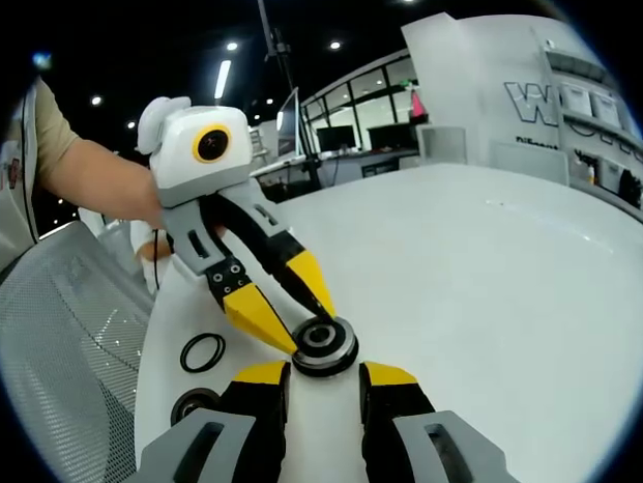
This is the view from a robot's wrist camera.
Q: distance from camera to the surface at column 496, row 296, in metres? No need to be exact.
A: About 0.13 metres
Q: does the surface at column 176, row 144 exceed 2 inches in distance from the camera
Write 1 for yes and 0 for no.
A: 1
